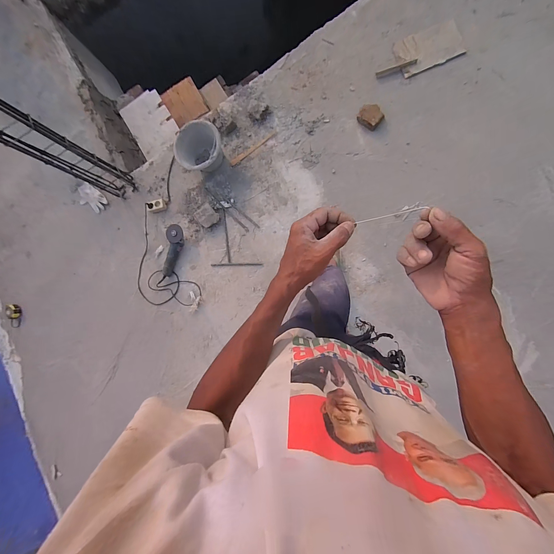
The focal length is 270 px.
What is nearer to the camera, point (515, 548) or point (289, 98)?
point (515, 548)

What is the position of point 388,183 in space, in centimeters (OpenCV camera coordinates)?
(56.6, -47.2, 134.9)

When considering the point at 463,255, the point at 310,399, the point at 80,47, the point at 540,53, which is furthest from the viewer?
the point at 80,47

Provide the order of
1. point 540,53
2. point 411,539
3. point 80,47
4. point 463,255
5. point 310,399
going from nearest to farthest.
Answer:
point 411,539 → point 310,399 → point 463,255 → point 540,53 → point 80,47

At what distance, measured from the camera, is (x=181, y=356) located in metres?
1.498

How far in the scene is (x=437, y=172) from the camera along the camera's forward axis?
50.74 inches

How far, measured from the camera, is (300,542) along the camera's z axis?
0.444 ft

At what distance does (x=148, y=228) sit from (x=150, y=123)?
80.7 cm

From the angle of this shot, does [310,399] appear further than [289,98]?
No

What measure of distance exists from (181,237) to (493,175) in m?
1.631

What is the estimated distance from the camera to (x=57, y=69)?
5.182 ft

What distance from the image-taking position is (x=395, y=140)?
1.340 meters

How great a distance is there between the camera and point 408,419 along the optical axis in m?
0.297

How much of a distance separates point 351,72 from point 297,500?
177.8 cm

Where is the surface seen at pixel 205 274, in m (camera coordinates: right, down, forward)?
(-0.399, -0.014, 1.496)

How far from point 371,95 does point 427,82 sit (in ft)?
0.897

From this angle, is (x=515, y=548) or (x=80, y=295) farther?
(x=80, y=295)

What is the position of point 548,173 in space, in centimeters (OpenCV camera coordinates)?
(125.4, -48.0, 123.0)

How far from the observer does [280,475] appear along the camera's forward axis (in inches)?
6.42

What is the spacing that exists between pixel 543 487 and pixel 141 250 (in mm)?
1745

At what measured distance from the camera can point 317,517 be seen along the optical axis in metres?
0.146

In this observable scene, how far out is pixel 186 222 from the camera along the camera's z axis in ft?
4.985

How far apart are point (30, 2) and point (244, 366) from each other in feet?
8.979
